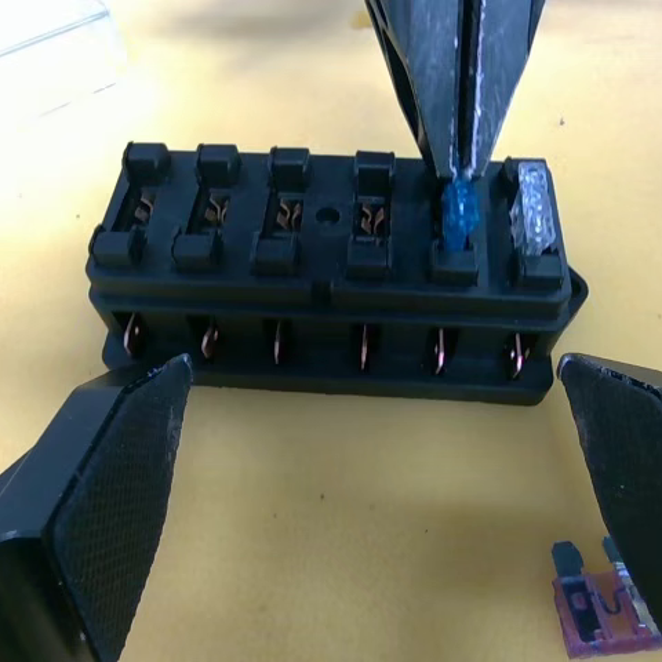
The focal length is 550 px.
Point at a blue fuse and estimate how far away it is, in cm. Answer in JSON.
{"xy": [461, 217], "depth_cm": 9.6}
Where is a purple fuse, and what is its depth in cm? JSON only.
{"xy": [606, 619], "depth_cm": 8.5}
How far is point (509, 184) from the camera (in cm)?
10.6
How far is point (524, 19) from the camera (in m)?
0.083
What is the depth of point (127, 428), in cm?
7.7
